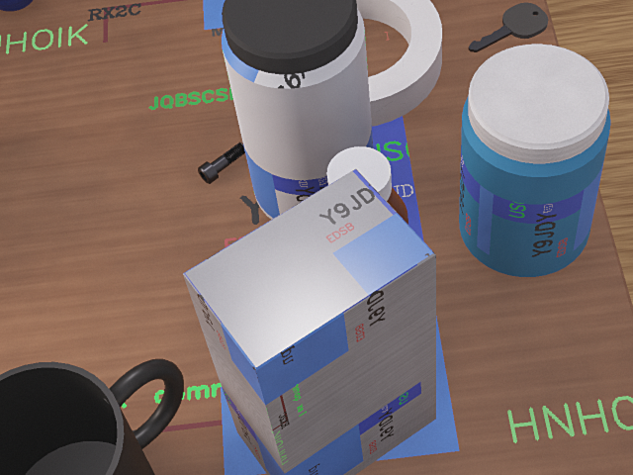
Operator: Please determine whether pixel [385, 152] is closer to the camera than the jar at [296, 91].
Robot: No
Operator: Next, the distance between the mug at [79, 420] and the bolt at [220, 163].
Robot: About 7.4 in
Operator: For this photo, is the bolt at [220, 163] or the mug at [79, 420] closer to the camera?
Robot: The mug
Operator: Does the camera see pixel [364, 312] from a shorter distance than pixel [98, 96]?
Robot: Yes
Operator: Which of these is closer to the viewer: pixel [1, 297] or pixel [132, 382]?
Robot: Pixel [132, 382]
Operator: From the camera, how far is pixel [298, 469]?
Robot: About 21.3 in
